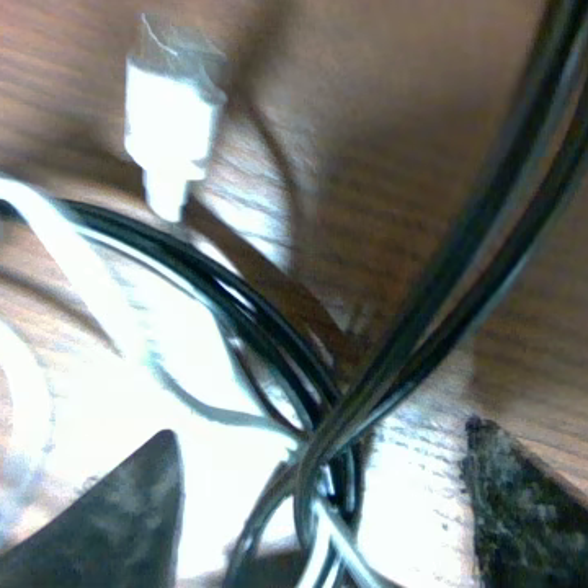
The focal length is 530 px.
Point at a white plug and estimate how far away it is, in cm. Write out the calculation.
Location: (173, 92)
Opposite edges: (127, 117), (218, 119)
Size in the image = √((218 - 127)² + (119 - 117)²) = 91 px
Real size ≈ 1.8 cm
Depth = focal length · real size / size in the image = 530 · 1.8 / 91 = 10.5 cm
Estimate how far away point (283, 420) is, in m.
0.113
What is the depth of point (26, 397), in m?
0.123
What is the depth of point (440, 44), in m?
0.089
